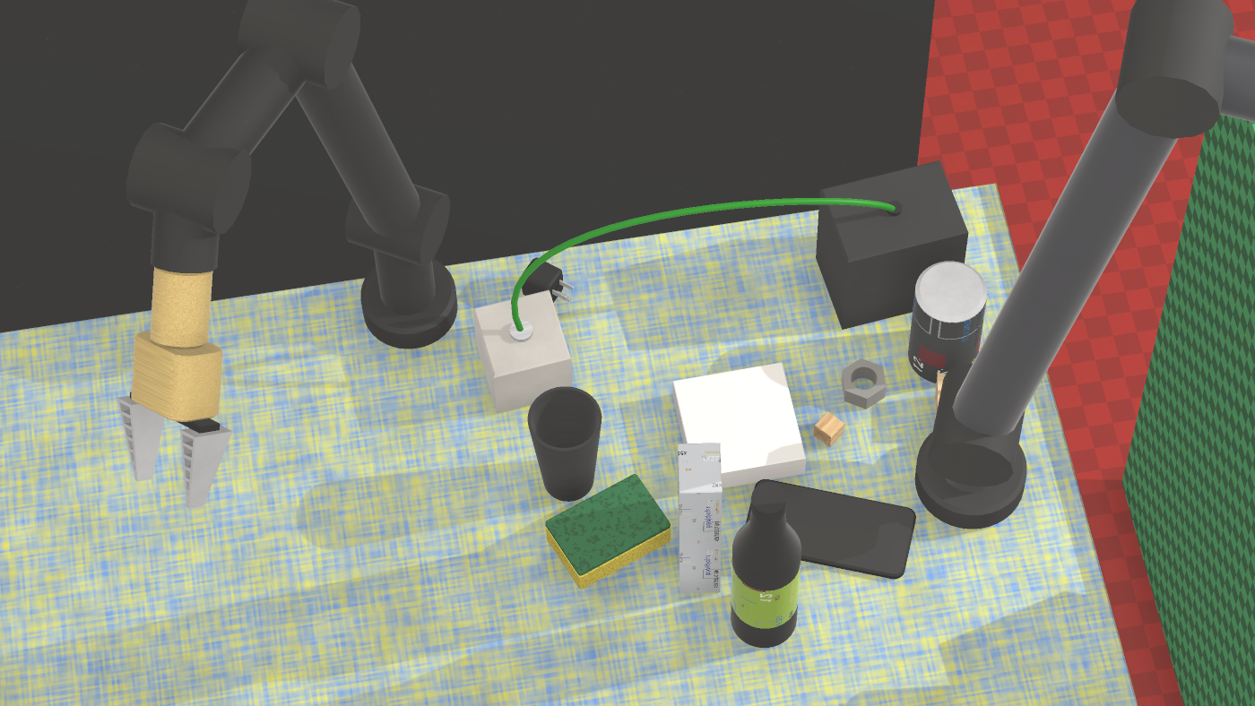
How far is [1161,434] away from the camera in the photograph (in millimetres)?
3621

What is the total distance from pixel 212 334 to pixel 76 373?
0.438 feet

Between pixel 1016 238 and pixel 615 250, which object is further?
pixel 1016 238

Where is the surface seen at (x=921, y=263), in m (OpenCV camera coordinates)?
(0.275, -0.083, 3.085)

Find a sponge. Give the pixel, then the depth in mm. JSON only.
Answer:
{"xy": [608, 531], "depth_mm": 3006}

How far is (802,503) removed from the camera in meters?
3.047

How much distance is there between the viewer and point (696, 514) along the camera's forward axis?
287.9 cm

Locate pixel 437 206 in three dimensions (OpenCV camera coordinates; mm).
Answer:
(-172, -133, 3005)

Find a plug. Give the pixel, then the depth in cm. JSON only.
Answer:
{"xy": [546, 281], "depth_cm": 314.0}

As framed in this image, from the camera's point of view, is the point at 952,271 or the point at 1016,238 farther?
the point at 1016,238

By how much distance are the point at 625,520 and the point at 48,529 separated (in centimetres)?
53.4

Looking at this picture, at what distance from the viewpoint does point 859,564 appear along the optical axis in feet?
9.888

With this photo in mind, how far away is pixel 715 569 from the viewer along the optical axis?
297.0 cm

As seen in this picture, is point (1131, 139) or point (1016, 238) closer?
point (1131, 139)

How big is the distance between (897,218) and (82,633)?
2.752ft

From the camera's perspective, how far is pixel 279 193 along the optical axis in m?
3.573

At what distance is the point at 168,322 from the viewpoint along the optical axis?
2.599 metres

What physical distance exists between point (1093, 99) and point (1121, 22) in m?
0.125

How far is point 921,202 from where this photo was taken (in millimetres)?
3076
